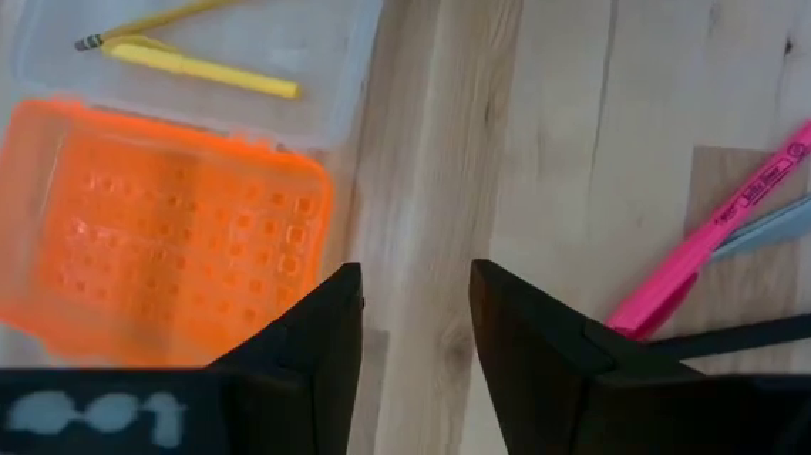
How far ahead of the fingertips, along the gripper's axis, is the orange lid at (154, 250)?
The orange lid at (154, 250): 0.16 meters.
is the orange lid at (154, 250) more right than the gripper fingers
No
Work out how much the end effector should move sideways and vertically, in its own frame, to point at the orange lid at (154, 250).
It's 0.15 meters to the left and 0.07 meters down in the gripper's frame.
